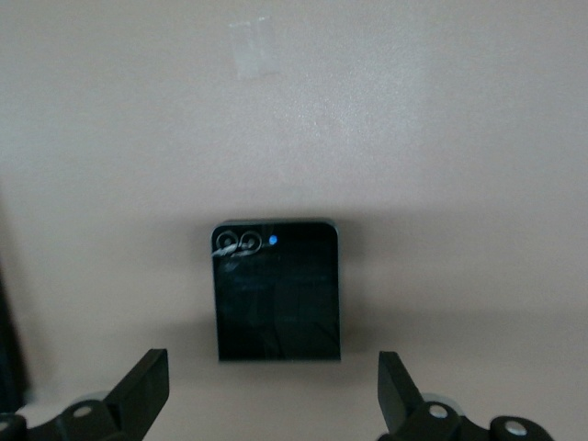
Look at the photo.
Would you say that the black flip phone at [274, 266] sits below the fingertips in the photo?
nope
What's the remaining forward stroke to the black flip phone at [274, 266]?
29mm
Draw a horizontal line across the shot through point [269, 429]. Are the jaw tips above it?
yep
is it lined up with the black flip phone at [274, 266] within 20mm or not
nope
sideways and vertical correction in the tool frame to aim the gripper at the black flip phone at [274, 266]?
left 2mm and up 37mm
